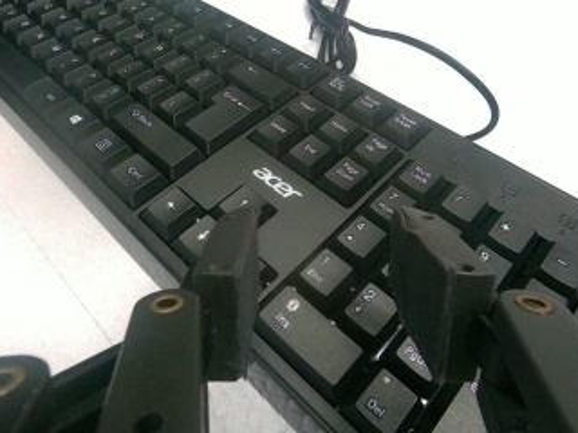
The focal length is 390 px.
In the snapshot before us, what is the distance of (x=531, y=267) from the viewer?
0.432 feet

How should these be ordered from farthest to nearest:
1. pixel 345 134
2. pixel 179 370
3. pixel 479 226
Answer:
pixel 345 134 → pixel 479 226 → pixel 179 370

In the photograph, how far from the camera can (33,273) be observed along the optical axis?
151 mm

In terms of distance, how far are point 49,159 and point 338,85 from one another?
13.9 cm

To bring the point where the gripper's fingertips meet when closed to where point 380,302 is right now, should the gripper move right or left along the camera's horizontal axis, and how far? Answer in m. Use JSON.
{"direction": "right", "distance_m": 0.020}

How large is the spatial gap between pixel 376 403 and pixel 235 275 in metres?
0.06

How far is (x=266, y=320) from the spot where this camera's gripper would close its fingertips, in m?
0.03

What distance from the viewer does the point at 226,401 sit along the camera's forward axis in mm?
125

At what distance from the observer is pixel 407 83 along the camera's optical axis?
0.22 meters

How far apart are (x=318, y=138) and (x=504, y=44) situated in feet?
0.56

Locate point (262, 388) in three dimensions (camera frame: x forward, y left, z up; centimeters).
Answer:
(12.4, 0.8, -5.4)

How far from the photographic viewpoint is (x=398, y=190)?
0.488 feet

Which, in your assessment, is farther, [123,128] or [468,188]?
[123,128]

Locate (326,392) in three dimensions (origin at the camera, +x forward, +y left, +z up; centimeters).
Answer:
(11.1, -1.1, -5.0)

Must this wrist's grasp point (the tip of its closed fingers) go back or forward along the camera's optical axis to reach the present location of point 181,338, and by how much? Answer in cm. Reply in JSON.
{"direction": "back", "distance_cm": 5.2}

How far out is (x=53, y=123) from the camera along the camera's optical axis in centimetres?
17.6

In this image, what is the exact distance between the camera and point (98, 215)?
0.535ft

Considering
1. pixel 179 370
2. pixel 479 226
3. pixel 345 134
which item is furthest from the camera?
pixel 345 134

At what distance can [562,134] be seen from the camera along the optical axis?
7.90 inches

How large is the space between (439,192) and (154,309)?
4.78 inches

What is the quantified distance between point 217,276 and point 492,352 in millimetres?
50

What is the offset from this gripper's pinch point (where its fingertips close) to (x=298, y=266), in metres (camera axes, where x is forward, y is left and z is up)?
(0.024, 0.006, -0.011)

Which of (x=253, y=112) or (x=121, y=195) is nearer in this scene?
(x=121, y=195)

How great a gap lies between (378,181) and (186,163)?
78mm

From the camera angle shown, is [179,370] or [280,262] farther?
[280,262]

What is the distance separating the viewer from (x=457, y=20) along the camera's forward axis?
0.27 m

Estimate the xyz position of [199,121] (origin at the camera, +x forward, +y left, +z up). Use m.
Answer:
(0.172, 0.039, 0.042)
